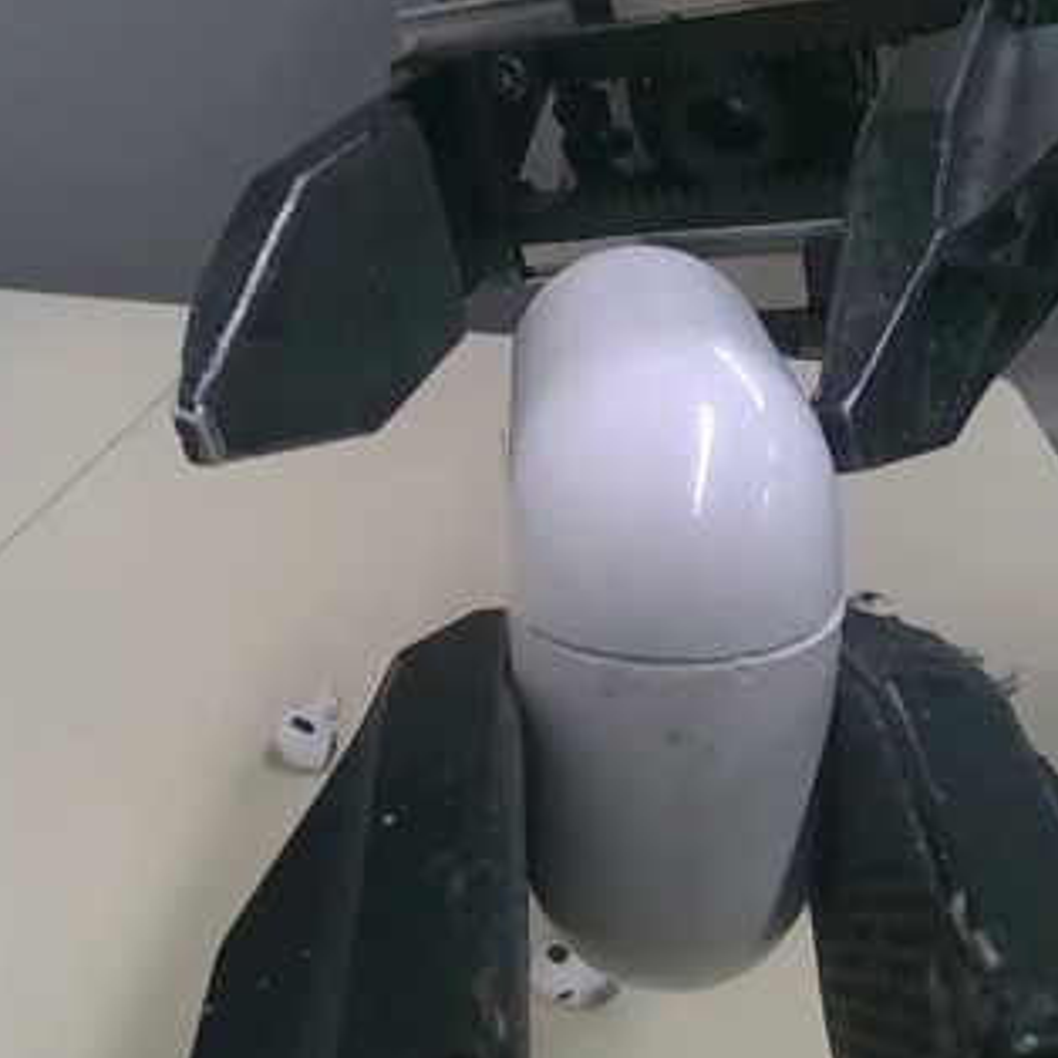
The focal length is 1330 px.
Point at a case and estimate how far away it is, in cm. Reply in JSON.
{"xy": [675, 621], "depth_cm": 7.3}
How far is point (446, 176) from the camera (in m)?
0.158
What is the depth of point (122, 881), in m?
0.293
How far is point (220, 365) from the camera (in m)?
0.109
